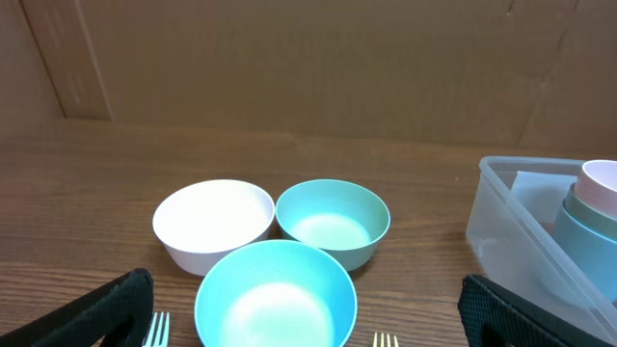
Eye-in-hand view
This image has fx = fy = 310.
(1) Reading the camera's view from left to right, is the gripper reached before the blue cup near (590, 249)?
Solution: yes
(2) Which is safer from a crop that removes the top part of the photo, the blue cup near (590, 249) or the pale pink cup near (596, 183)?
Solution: the blue cup
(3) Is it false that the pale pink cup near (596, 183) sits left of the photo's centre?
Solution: yes
